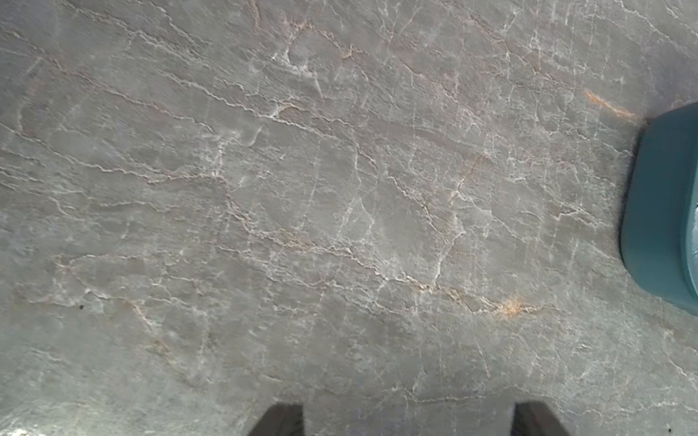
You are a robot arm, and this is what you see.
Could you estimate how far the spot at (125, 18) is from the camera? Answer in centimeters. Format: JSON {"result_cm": 23.8}
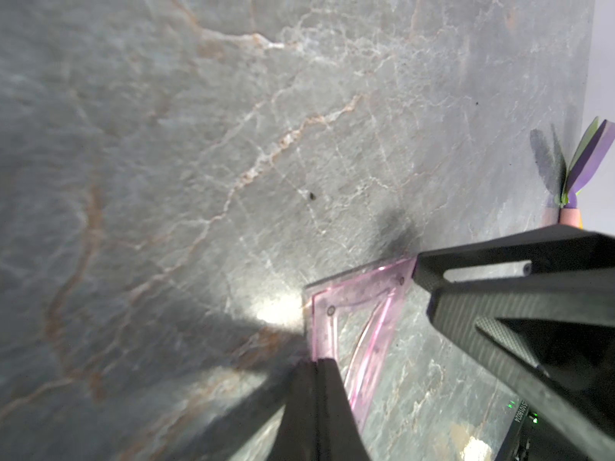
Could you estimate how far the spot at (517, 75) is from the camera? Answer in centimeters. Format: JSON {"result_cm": 19.3}
